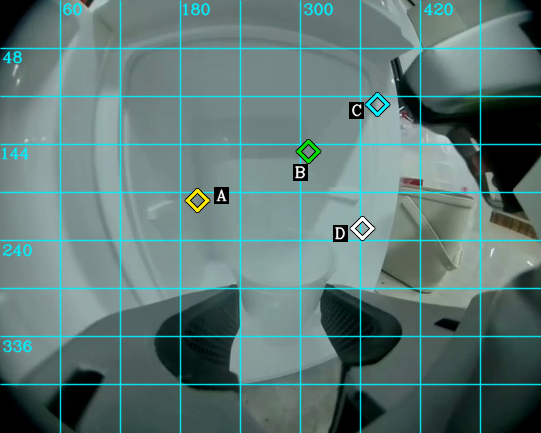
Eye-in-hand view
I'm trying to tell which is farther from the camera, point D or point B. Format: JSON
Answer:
{"answer": "point B"}
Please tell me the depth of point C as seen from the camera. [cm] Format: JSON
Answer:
{"answer_cm": 10.0}
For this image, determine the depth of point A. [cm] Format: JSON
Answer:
{"answer_cm": 23.5}
